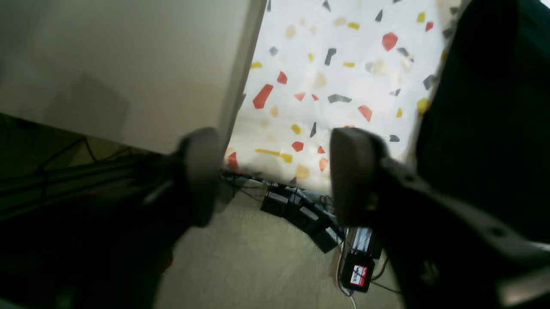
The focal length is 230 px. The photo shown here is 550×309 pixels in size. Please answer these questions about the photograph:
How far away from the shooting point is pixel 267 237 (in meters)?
1.00

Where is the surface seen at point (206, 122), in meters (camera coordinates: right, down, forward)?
(-0.059, -0.027, 0.187)

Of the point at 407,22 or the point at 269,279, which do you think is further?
the point at 269,279

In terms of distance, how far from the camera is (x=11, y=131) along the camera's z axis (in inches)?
33.34

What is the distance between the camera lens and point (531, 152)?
0.20 m

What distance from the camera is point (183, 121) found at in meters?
0.19

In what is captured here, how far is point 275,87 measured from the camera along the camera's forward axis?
0.604 ft

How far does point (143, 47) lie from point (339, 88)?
158 mm

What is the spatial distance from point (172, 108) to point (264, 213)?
860mm

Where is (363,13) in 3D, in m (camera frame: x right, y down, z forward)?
(0.067, -0.115, 0.186)

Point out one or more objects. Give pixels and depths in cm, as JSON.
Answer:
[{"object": "t-shirt", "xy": [485, 128], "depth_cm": 19.6}]

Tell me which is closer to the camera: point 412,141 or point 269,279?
point 412,141

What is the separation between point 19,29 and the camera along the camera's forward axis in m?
0.17

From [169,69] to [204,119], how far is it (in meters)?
0.05

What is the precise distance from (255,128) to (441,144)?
6.16 inches

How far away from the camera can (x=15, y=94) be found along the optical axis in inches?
6.94

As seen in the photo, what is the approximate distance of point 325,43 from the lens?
18.7 centimetres
